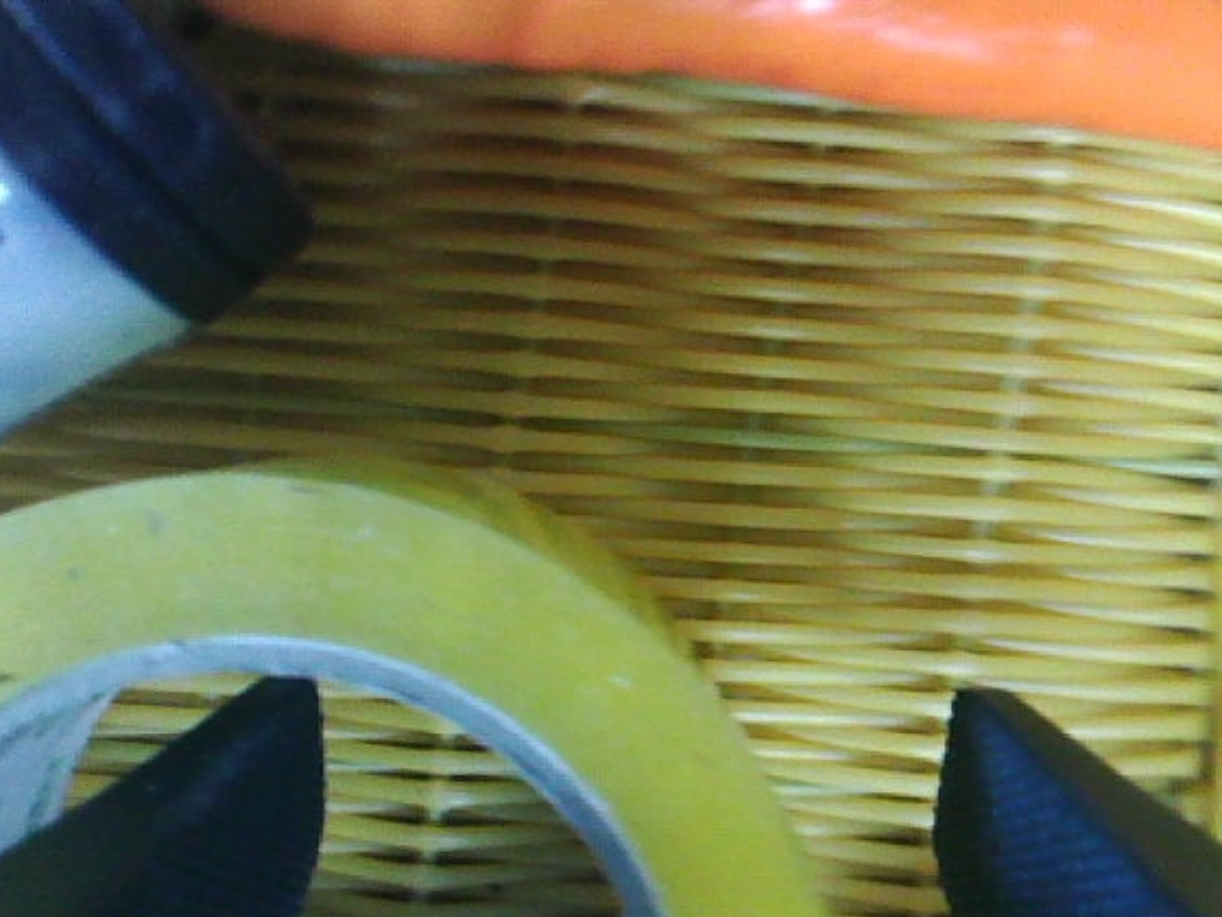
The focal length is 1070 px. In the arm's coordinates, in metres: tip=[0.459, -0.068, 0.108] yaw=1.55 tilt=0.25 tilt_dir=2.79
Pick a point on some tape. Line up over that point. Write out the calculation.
Tape: pixel (409, 584)
Where the gripper would land: (664, 793)
Gap right in the image ≈ -0.025 m
Gap up in the image ≈ 0.026 m
Image right, in the arm's axes = (cos(yaw), sin(yaw)) = (cos(1.55), sin(1.55)) = (0.021, 1.000)
Image up, in the arm's axes = (-sin(yaw), cos(yaw)) = (-1.000, 0.021)
Move = gap right × image right + gap up × image up = -0.025 × (0.021, 1.000) + 0.026 × (-1.000, 0.021) = (-0.027, -0.024) m
Goal = tip + move = (0.459, -0.068) + (-0.027, -0.024) = (0.432, -0.092) m
Length of the move = √((-0.027)² + (-0.024)²) = 0.036 m
Lined up already (within 0.02 m)? 0.036 ≥ 0.02, so no
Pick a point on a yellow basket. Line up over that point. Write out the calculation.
Yellow basket: pixel (932, 405)
Where the gripper would land: (664, 793)
Gap right in the image ≈ 0.043 m
Gap up in the image ≈ 0.039 m
Image right, in the arm's axes = (cos(yaw), sin(yaw)) = (cos(1.55), sin(1.55)) = (0.021, 1.000)
Image up, in the arm's axes = (-sin(yaw), cos(yaw)) = (-1.000, 0.021)
Move = gap right × image right + gap up × image up = 0.043 × (0.021, 1.000) + 0.039 × (-1.000, 0.021) = (-0.038, 0.044) m
Goal = tip + move = (0.459, -0.068) + (-0.038, 0.044) = (0.421, -0.024) m
Length of the move = √((-0.038)² + 0.044²) = 0.058 m
Lined up already (within 0.02 m)? 0.058 ≥ 0.02, so no
